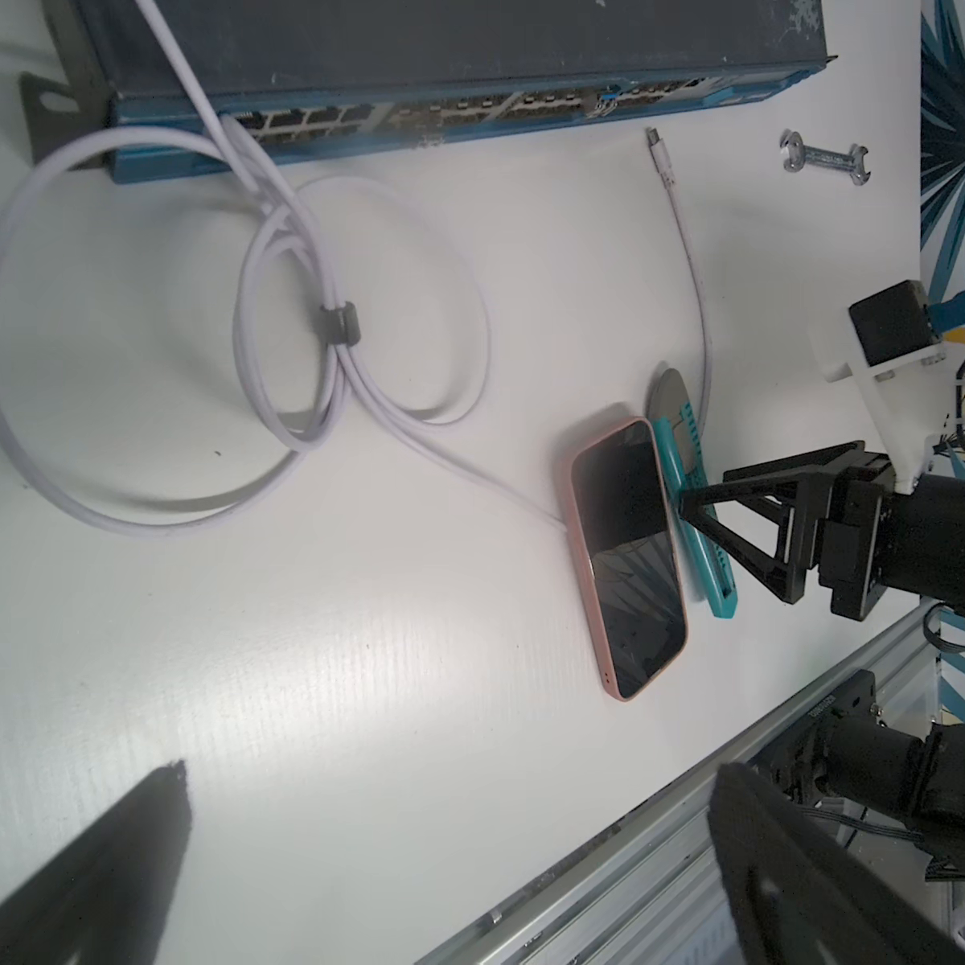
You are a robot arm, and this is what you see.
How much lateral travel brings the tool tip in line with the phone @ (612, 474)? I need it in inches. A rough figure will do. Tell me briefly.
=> From here, 4 inches to the right.
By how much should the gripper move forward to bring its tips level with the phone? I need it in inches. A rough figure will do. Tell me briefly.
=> About 8 inches.
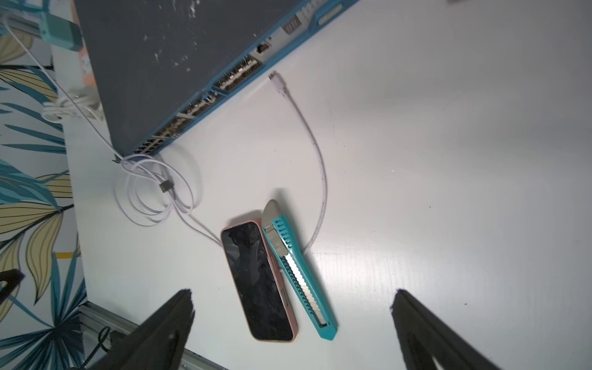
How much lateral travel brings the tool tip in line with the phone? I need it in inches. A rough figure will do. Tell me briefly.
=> From here, 2 inches to the left.
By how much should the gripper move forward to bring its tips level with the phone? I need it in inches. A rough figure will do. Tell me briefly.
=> About 5 inches.
